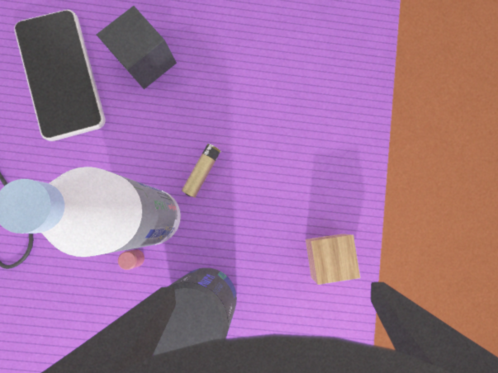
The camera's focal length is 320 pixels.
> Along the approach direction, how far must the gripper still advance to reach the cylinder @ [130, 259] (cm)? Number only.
22.1
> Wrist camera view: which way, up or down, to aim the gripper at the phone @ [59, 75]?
up
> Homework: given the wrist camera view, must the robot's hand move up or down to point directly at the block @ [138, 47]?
up
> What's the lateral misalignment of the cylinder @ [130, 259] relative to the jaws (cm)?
left: 15.6
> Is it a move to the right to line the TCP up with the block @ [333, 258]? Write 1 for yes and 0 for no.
1
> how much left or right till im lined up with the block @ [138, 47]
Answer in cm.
left: 14.5
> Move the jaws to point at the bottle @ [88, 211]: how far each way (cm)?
left: 12.0, up: 1.0
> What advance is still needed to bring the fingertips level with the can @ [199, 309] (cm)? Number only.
13.4
